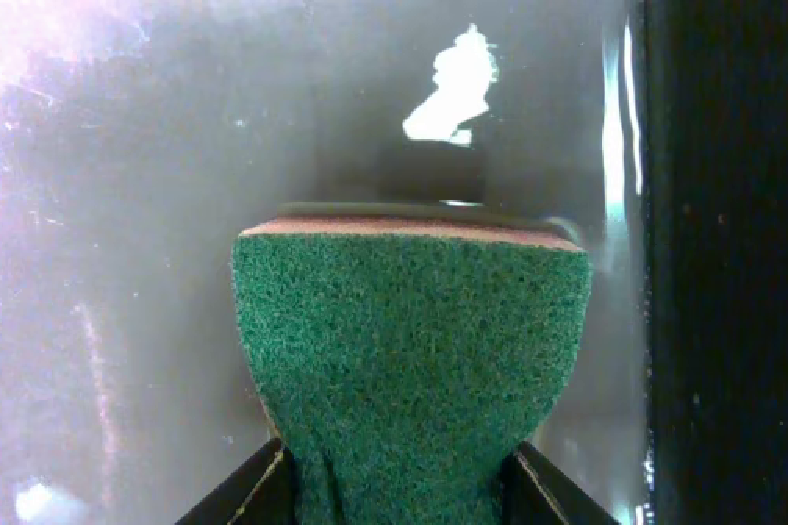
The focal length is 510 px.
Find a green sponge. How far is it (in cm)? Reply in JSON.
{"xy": [410, 360], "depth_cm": 7.8}
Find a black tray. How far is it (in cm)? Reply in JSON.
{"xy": [58, 235], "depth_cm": 10.3}
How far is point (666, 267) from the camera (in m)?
0.095
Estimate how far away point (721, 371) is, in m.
0.084
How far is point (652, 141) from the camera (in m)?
0.095
